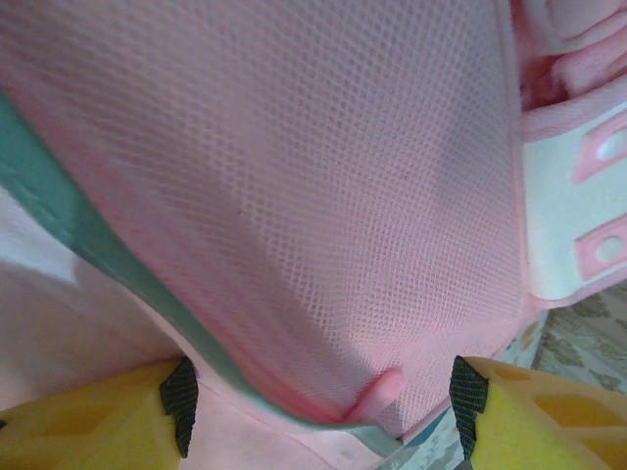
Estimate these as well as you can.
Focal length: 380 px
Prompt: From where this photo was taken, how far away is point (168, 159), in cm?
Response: 7.5 cm

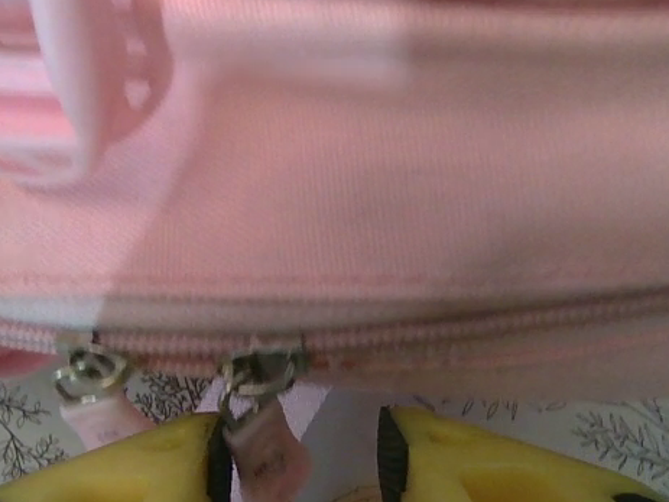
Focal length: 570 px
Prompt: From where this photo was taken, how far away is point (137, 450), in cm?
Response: 7.6 cm

